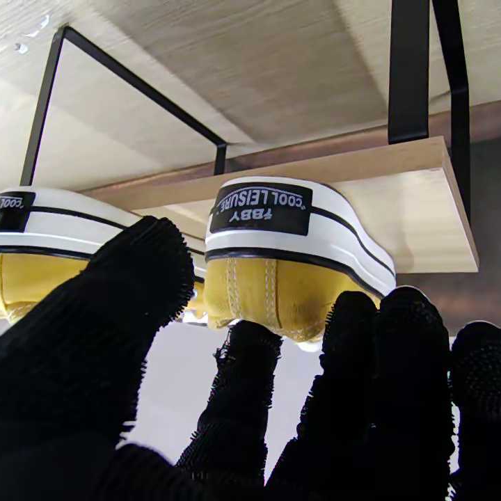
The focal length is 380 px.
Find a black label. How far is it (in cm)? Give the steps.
Location: (10, 206)
Edges: (7, 232), (9, 192)
Apparent span = √((9 − 7)² + (232 − 192)²) = 40 px
Real span ≈ 1.8 cm
Distance from the camera = focal length × real span ÷ apparent span = 380 × 1.8 ÷ 40 = 17.1 cm
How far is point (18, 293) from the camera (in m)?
0.167
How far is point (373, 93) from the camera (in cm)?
34.4
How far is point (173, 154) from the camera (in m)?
0.505
